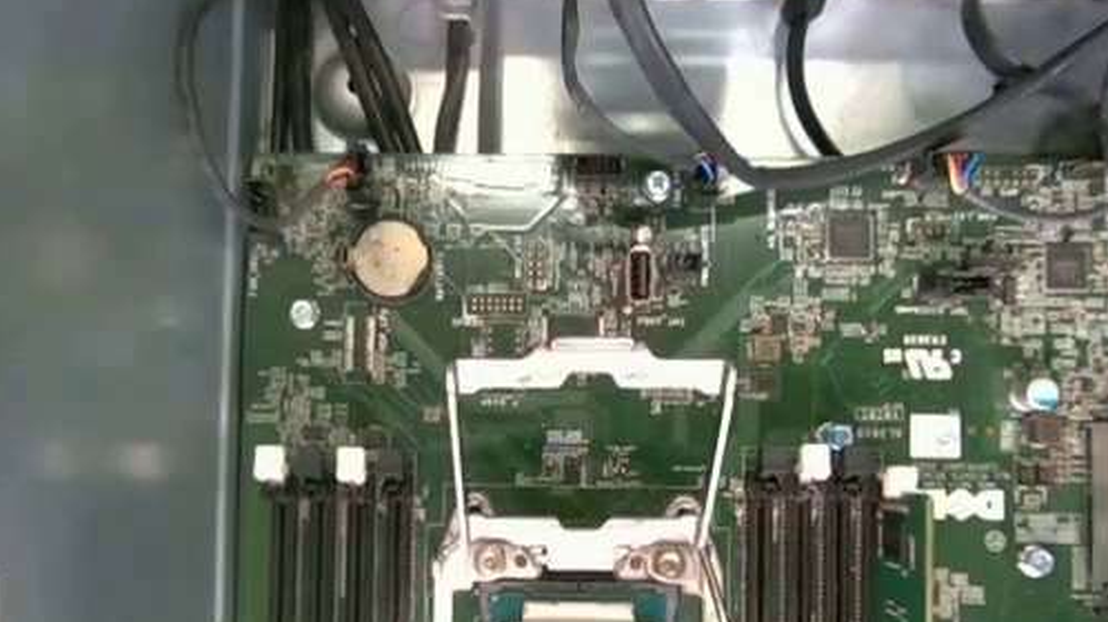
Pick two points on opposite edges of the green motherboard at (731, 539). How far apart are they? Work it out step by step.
Real size: about 22.7 cm
Edge pixels: (237, 522), (1096, 552)
Size in the image = sqrt((1096 - 237)^2 + (552 - 522)^2) = 860 px
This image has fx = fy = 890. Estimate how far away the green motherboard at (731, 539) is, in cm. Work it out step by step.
Distance from the camera = focal length * real size / size in the image = 890 * 22.7 / 860 = 23.5 cm
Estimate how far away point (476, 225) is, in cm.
23.7
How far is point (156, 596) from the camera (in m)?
0.189
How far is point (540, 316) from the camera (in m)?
0.236
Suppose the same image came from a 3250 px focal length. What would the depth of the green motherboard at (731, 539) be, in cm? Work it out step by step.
Distance from the camera = focal length * real size / size in the image = 3250 * 22.7 / 860 = 85.8 cm
